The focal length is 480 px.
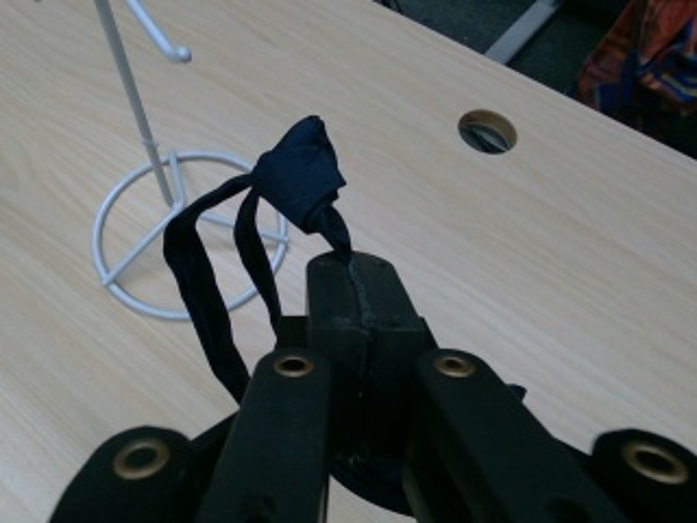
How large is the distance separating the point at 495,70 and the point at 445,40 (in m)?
0.06

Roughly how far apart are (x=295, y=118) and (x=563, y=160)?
0.22 meters

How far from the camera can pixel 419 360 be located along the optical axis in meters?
0.08

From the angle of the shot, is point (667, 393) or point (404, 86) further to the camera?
point (404, 86)

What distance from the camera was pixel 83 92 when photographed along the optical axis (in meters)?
0.38

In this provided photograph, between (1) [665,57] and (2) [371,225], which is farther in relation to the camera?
(1) [665,57]

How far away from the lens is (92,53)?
402 millimetres

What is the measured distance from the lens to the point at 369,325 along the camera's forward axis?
85 mm

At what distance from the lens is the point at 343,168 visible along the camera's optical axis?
1.220 feet

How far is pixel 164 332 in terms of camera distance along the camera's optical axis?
29.3 centimetres

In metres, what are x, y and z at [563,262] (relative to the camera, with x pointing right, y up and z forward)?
(0.153, -0.001, 0.356)

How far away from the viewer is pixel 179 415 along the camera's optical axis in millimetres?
271

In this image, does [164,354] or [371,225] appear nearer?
[164,354]

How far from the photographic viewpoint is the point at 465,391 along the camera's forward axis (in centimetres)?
7.0

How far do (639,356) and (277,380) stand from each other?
12.99 inches

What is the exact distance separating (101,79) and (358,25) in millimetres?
241

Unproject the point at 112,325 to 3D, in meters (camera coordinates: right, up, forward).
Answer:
(-0.152, -0.041, 0.291)

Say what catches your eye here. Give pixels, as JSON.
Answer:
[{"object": "dark knotted fabric band", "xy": [247, 234]}]
